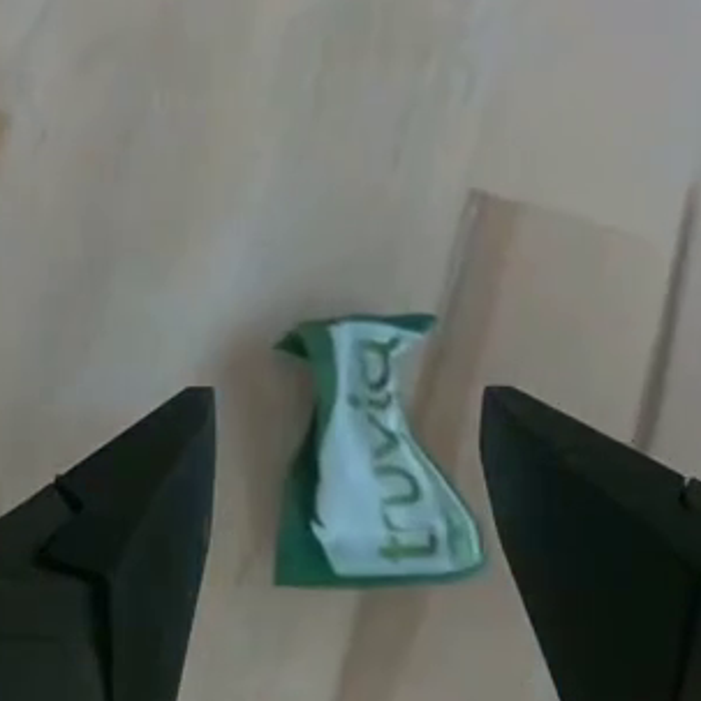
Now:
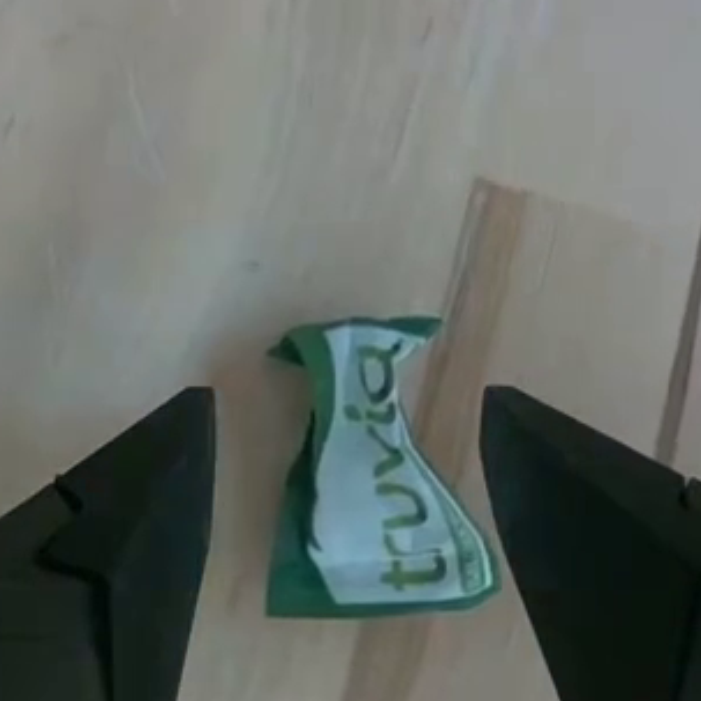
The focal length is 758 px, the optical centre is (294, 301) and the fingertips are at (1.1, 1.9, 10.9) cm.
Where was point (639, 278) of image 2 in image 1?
[621, 281]
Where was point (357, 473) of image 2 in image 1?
[357, 455]
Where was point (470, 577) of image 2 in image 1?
[459, 553]
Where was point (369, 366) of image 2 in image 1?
[369, 359]
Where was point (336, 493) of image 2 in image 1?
[338, 474]
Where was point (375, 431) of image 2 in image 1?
[374, 417]
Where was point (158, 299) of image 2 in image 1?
[177, 297]
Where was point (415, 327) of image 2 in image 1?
[412, 323]
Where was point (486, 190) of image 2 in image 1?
[480, 200]
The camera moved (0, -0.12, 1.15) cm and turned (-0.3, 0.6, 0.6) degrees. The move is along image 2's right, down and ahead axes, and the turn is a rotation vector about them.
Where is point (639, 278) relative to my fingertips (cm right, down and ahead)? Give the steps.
Same point in image 1: (621, 281)
Lens distortion: small
Corrected for the turn = (621, 281) rotated by (0.3, -0.6, -0.6) degrees = (611, 274)
Disparity in x = 611 - 639 = -28 px
Pixels from centre = 611 - 294 = 317 px
Depth = (focal length · move right - pixels from centre · move ahead) / disparity = (758 · 0 - 317 · 1.15) / (-28) = (0 - 364.55) / (-28) = -364.55 / (-28) = 13.0 cm
Right of the camera = (x - centre x) · depth / focal length = (639 - 294) · 13.0 / 758 = 5.9 cm
Down from the camera = (y - centre y) · depth / focal length = (278 - 301) · 13.0 / 758 = -0.4 cm
From the fingertips = (right, down, depth) - fingertips = (5.9, -0.4, 13.0) - (1.1, 1.9, 10.9) = (4.8, -2.3, 2.1) cm
Between the fingers? no
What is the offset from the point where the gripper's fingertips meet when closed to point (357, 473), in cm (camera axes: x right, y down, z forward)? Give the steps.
Same point in image 1: (357, 455)
Lens distortion: small
Corrected for the turn = (357, 455) rotated by (0.3, -0.6, -0.6) degrees = (351, 450)
Disparity in y = 450 - 473 = -23 px
Pixels from centre = 450 - 301 = 149 px
Depth = (focal length · move down - pixels from centre · move ahead) / disparity = (758 · (-0.12) - 149 · 1.15) / (-23) = (-90.96 - 171.35) / (-23) = -262.31 / (-23) = 11.4 cm
Right of the camera = (x - centre x) · depth / focal length = (357 - 294) · 11.4 / 758 = 0.9 cm
Down from the camera = (y - centre y) · depth / focal length = (473 - 301) · 11.4 / 758 = 2.6 cm
From the fingertips = (right, down, depth) - fingertips = (0.9, 2.6, 11.4) - (1.1, 1.9, 10.9) = (-0.2, 0.7, 0.5) cm
Between the fingers? yes
